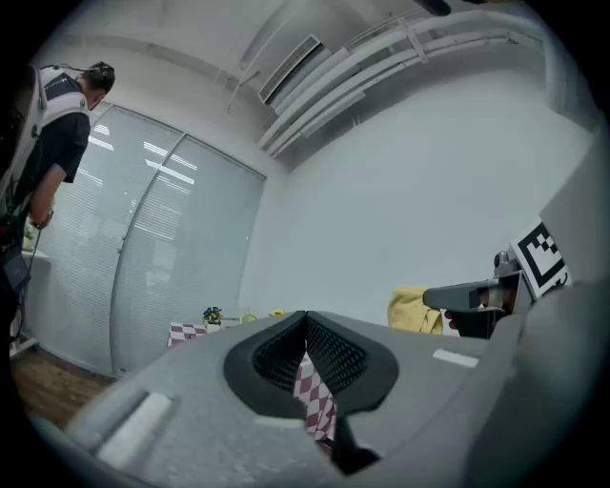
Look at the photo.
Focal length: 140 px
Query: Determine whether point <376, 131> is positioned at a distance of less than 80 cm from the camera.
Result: no
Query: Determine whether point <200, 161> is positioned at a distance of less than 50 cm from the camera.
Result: no
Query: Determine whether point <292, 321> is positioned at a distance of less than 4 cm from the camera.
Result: no
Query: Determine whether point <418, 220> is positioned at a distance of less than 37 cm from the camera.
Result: no
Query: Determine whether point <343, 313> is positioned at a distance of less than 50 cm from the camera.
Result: no
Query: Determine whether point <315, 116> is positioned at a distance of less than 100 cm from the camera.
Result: no
